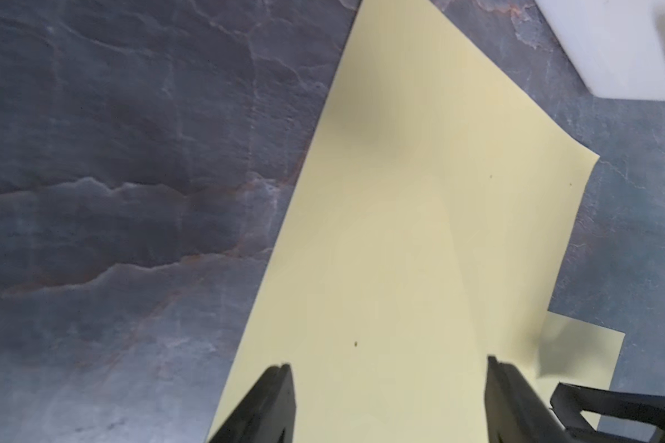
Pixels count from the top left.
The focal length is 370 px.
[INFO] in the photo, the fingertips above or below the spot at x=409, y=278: below
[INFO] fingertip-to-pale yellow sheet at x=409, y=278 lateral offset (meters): 0.011 right
